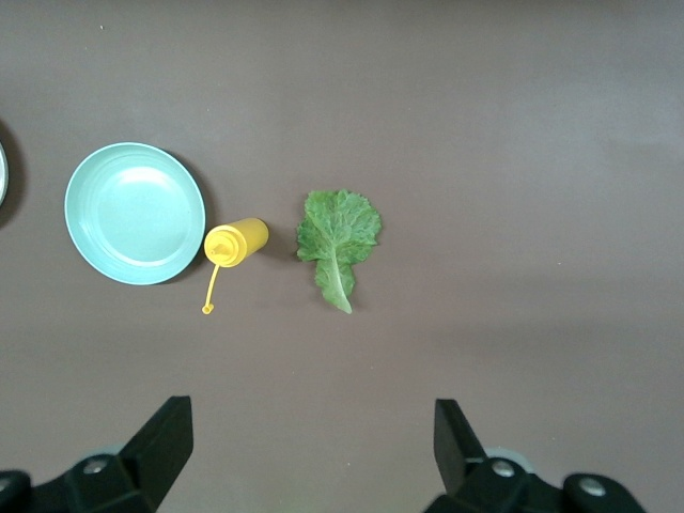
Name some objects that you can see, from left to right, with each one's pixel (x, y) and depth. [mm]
turquoise plate: [134, 212], 591 mm
yellow squeeze bottle: [227, 245], 448 mm
green lettuce leaf: [338, 230], 574 mm

